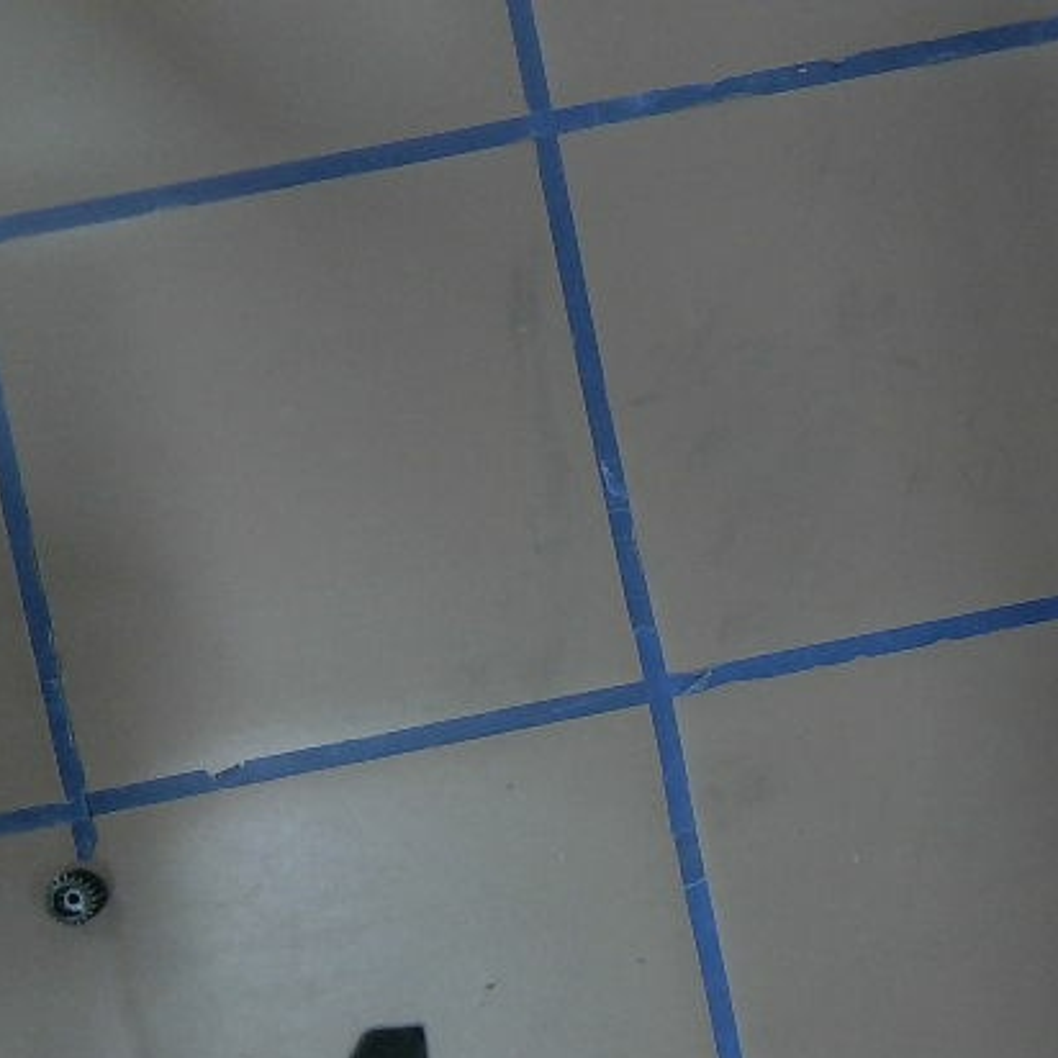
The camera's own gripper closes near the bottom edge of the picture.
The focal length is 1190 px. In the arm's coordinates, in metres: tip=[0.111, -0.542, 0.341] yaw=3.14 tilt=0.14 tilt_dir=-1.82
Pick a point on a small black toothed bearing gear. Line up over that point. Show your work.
Small black toothed bearing gear: pixel (78, 892)
Going straight down, the gripper lands at: (700, 777)
Offset right in the image ≈ -0.259 m
Offset up in the image ≈ -0.040 m
Image right, in the arm's axes = (cos(yaw), sin(yaw)) = (cos(3.14), sin(3.14)) = (-1.000, 0.002)
Image up, in the arm's axes = (-sin(yaw), cos(yaw)) = (-0.002, -1.000)
Move = offset right × image right + offset up × image up = -0.259 × (-1.000, 0.002) + (-0.040) × (-0.002, -1.000) = (0.259, 0.039) m
Target = tip + move = (0.111, -0.542) + (0.259, 0.039) = (0.370, -0.503) m
Distance to move = √(0.259² + 0.039²) = 0.262 m
Lined up to begin with (within 0.02 m)? 0.262 ≥ 0.02, so no
